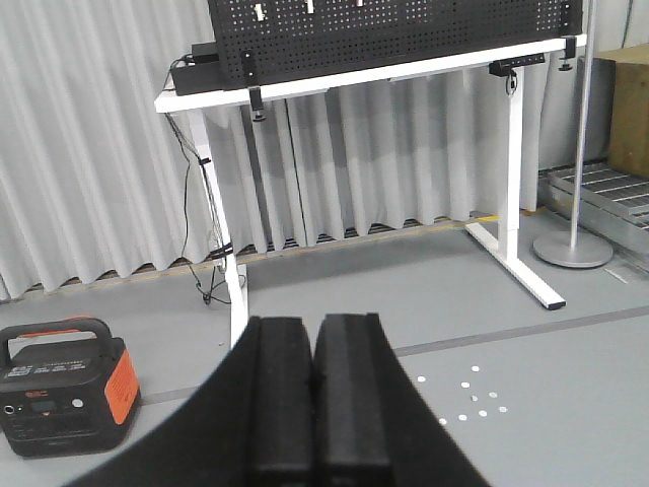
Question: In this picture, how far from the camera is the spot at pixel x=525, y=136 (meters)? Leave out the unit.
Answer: 2.19

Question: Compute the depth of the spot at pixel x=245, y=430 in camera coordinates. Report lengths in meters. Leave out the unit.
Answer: 0.08

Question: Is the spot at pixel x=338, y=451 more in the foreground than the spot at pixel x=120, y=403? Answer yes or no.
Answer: yes

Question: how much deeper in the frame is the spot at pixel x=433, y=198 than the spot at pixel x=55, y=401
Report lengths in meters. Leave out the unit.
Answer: 1.02

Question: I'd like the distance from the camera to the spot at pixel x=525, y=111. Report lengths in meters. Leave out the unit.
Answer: 2.15

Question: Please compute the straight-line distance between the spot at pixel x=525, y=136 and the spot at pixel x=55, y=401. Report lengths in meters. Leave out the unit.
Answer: 1.99

